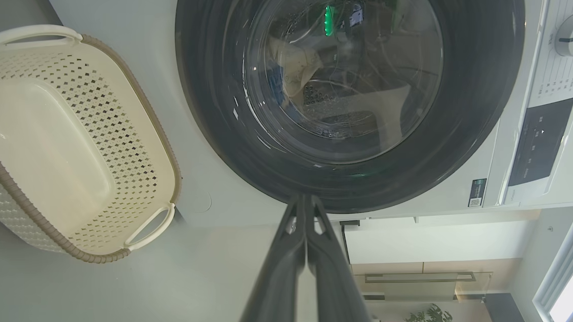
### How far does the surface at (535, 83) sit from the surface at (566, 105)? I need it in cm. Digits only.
8.8

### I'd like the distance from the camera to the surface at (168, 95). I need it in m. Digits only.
0.420

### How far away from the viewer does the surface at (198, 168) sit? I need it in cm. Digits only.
48.4

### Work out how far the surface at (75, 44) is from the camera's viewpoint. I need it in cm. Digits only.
34.9

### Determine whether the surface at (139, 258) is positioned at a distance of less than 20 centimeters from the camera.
no

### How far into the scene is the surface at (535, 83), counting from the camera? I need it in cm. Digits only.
35.5

